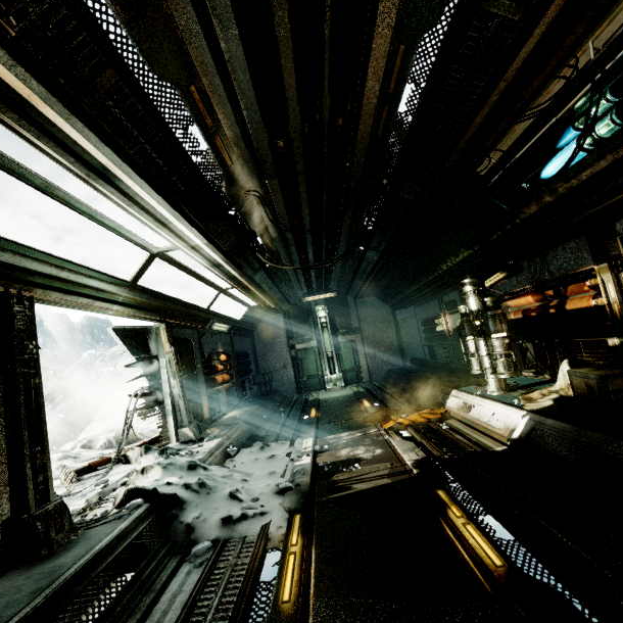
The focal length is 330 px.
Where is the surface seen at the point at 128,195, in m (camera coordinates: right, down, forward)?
(-2.10, -1.32, 3.74)

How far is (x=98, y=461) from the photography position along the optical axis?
22.4 feet

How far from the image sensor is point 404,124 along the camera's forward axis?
13.5ft

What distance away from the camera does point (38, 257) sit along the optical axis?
146 inches

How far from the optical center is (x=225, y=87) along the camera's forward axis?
136 inches

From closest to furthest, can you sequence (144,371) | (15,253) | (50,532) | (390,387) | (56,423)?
1. (50,532)
2. (15,253)
3. (144,371)
4. (390,387)
5. (56,423)

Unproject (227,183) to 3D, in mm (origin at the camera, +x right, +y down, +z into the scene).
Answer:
(-1210, -1841, 4708)

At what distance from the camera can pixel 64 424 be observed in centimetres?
1671

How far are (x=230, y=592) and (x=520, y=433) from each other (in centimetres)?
439

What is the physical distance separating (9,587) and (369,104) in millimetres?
5899

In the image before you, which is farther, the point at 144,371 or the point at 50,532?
the point at 144,371

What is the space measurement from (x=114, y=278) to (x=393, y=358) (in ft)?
42.9

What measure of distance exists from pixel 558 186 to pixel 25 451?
701 centimetres

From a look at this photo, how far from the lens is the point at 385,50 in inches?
127

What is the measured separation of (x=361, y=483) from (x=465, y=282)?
4.54 meters

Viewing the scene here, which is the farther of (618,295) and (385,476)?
(618,295)

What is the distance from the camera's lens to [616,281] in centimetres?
521

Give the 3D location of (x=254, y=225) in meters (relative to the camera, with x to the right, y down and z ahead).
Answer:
(-1.11, -1.69, 6.42)

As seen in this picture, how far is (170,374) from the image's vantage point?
702 centimetres

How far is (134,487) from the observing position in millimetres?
4127

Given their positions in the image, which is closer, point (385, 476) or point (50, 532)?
point (50, 532)

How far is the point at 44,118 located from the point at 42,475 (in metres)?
3.50

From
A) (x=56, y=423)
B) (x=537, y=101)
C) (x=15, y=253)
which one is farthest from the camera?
(x=56, y=423)
